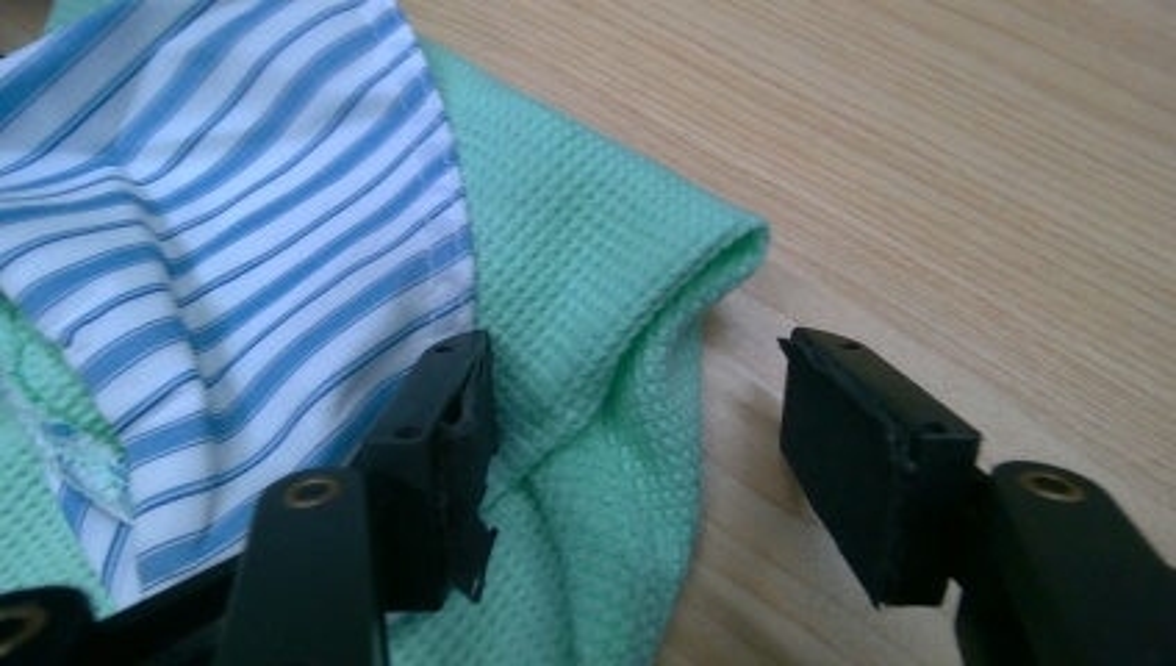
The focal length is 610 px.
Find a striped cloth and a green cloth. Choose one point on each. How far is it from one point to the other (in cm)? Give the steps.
Striped cloth: pixel (239, 256), depth: about 10.4 cm
Green cloth: pixel (611, 248), depth: about 9.5 cm
Gap in the image plane: about 6.4 cm
Depth gap = 10.4 - 9.5 = 0.9 cm
Straight-line distance = sqrt(gap in the image plane^2 + depth gap^2) = sqrt(6.4^2 + 0.9^2) = 6.5 cm
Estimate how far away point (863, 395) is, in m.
0.071
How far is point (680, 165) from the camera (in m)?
0.134
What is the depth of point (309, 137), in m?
0.113
